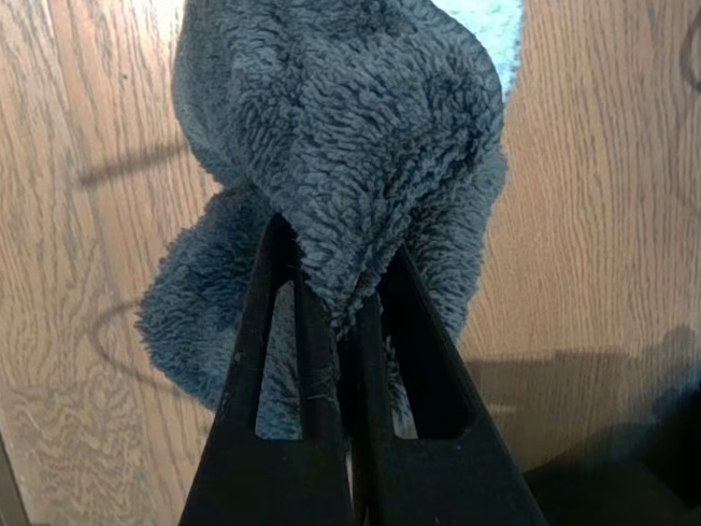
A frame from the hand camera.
[request] Distance of the surface at [625, 82] from the lens? Roughly is fine. Reply in plain English.
[reply] The distance between the lens and the surface at [625, 82] is 0.49 m.
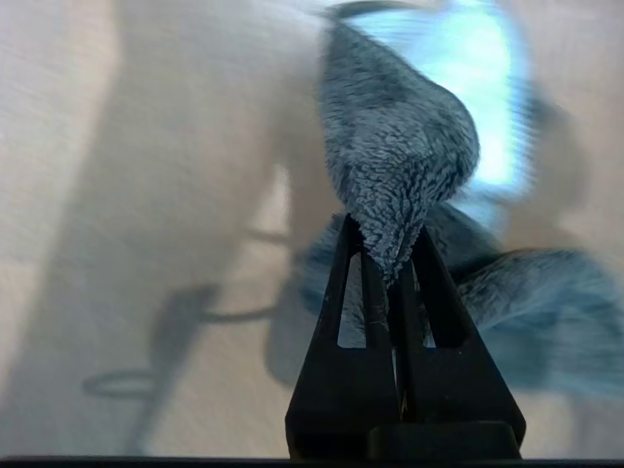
[request] Distance of the surface at [286, 233] from the lens? Roughly is fine. Reply in plain English.
[reply] The distance between the lens and the surface at [286, 233] is 0.23 m.
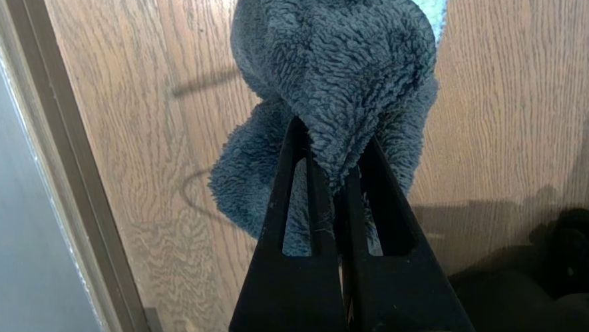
[request] Distance of the surface at [58, 69] from the lens? Roughly is fine. Reply in plain English.
[reply] The distance between the lens and the surface at [58, 69] is 0.47 m.
